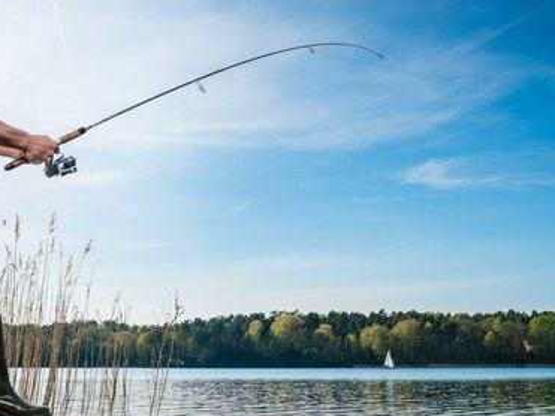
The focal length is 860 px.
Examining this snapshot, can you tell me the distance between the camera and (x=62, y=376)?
636 cm

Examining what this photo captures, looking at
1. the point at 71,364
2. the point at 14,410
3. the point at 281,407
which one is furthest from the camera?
the point at 281,407

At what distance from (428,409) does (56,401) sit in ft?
50.3

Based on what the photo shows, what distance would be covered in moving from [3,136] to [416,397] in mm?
25099

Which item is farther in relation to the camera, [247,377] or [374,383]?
[247,377]

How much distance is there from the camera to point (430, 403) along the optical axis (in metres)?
23.3

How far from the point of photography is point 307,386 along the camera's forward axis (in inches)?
1476

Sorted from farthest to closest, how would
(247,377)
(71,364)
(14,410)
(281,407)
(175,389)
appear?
1. (247,377)
2. (175,389)
3. (281,407)
4. (71,364)
5. (14,410)

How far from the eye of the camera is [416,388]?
35816 mm

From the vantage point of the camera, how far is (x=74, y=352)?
6.47 meters

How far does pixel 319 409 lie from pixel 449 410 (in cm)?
290

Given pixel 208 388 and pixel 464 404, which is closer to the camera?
pixel 464 404

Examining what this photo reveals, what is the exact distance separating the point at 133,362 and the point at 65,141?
21.3 ft

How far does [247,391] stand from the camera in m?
31.7

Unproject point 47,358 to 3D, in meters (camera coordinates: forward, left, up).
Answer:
(6.26, 1.68, -1.09)

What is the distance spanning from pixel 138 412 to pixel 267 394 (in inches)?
442

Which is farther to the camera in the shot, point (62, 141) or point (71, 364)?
point (71, 364)

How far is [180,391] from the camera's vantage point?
108 feet

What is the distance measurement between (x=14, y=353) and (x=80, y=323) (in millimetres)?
1102

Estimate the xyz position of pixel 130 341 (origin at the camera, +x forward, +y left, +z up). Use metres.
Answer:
(6.92, 1.18, -1.07)

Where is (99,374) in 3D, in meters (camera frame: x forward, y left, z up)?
(7.01, 1.45, -1.35)

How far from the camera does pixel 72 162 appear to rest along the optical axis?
3.59m

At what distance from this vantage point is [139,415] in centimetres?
1697
